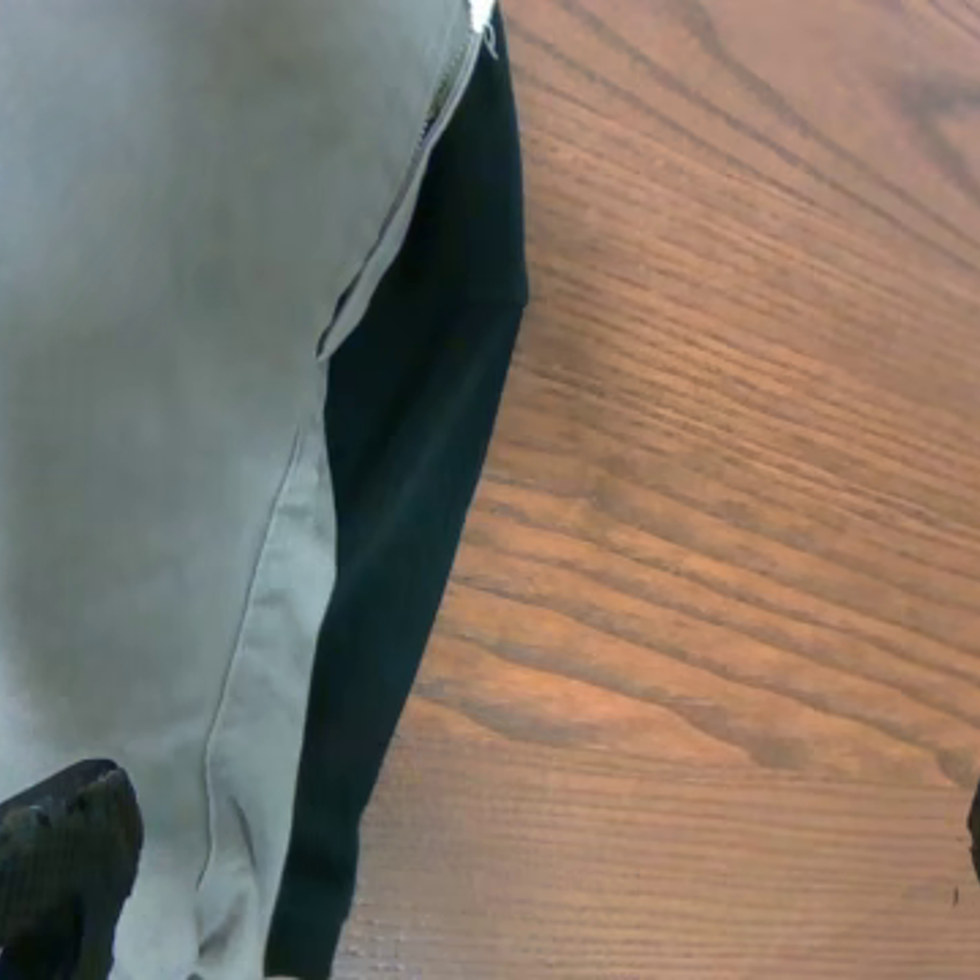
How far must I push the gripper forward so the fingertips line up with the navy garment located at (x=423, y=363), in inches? About 5.9 inches
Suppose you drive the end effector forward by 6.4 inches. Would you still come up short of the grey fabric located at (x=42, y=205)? Nope
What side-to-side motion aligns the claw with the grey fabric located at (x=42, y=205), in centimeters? 10.8 centimeters to the left
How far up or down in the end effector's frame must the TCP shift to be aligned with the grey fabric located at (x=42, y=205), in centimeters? 4.5 centimeters up
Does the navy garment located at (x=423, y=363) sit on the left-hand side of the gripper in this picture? Yep
